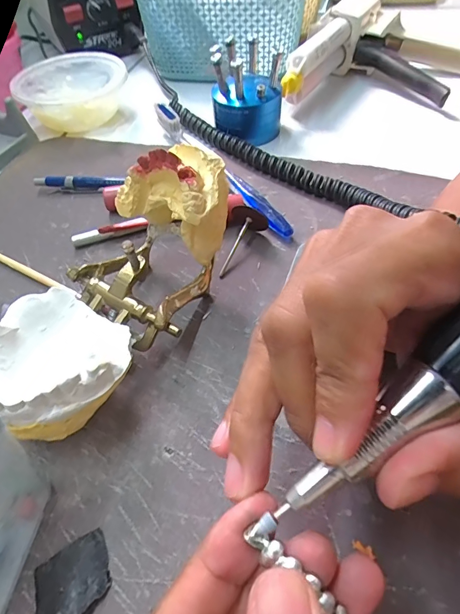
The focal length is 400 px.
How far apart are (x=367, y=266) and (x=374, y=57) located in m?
0.367

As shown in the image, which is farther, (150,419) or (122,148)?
(122,148)

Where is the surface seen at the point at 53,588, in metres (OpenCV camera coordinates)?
(-0.065, 0.104, 0.152)

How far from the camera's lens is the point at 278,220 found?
0.858ft

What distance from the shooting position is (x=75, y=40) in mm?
436

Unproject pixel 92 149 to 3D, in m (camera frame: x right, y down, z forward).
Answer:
(-0.123, -0.140, 0.347)

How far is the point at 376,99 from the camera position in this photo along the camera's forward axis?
0.401 m

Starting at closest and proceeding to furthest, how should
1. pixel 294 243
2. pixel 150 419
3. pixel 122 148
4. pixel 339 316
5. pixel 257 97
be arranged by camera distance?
pixel 339 316
pixel 150 419
pixel 294 243
pixel 257 97
pixel 122 148

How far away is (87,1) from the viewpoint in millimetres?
415

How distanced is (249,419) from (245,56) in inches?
12.26

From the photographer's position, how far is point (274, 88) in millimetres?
318

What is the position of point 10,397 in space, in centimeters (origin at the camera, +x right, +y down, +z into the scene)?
(-8.5, 3.5, 15.5)

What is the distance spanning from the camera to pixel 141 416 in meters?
0.195

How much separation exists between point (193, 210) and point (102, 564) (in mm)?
151

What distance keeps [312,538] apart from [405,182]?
26.1 cm

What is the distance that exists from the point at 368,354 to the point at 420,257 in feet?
0.101

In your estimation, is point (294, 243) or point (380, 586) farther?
point (294, 243)

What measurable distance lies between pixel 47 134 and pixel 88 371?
0.300 metres

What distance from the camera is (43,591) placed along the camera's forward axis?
15.3 centimetres

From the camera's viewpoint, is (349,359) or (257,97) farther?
(257,97)

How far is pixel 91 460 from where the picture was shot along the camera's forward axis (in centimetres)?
18.4

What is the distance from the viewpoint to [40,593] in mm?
154

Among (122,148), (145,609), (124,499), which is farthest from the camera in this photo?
(122,148)
